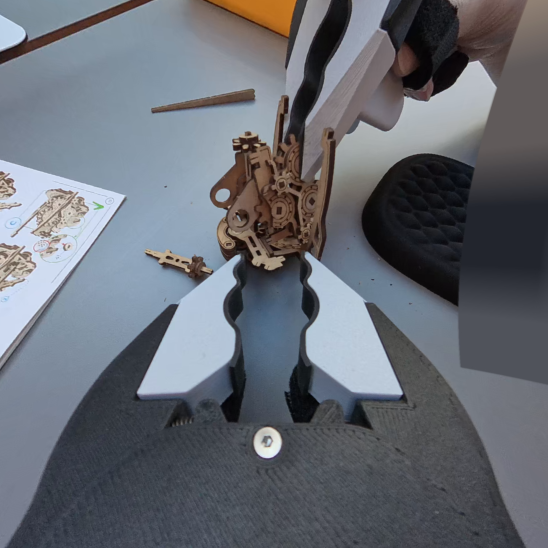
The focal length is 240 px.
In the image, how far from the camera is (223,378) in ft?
0.228

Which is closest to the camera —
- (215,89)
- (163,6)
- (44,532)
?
(44,532)

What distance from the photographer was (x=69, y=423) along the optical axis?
57mm

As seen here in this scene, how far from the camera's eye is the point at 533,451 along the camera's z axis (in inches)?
5.40

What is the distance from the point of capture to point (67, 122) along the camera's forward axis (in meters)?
0.221

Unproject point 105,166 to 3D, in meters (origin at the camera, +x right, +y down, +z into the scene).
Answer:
(-0.141, -0.091, 0.203)

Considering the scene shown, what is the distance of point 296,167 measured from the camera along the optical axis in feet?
0.431

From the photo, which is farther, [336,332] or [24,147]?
[24,147]

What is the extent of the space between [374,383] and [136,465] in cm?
5.8

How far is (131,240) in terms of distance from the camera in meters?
0.176

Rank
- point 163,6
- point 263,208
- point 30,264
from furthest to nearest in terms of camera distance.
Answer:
point 163,6 → point 30,264 → point 263,208

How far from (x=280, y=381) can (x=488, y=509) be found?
109mm

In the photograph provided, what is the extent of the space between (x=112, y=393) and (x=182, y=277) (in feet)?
0.359

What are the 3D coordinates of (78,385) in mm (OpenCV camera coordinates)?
(-110, 63, 135)

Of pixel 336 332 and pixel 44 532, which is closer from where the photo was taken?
pixel 44 532

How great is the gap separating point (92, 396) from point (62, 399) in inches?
4.10

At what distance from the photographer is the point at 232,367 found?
7.0cm

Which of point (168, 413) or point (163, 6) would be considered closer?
point (168, 413)

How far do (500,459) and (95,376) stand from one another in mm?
238

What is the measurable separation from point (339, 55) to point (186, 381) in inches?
5.79

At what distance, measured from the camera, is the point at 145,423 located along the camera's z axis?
5.7 centimetres

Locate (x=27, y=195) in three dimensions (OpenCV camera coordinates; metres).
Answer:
(-0.189, -0.060, 0.185)

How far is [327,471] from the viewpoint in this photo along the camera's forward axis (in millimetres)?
45
